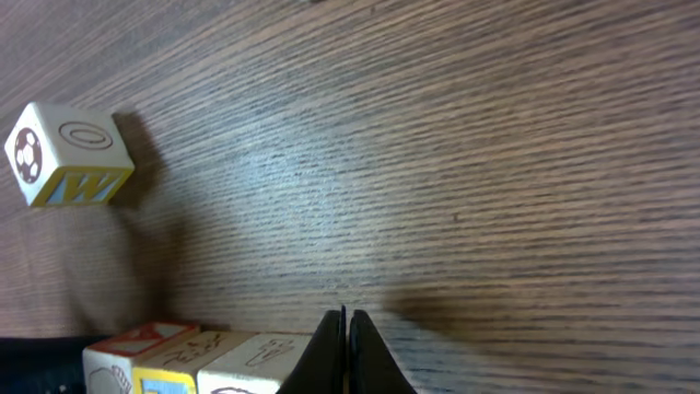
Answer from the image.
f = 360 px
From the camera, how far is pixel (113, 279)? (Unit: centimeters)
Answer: 17 centimeters.
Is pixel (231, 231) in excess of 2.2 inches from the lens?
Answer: Yes.
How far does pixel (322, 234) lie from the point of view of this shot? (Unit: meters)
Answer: 0.11 meters.
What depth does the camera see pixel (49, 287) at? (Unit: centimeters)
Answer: 19 centimeters.
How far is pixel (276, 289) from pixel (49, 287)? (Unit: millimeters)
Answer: 157 millimeters.
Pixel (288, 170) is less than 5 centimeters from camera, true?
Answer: No.
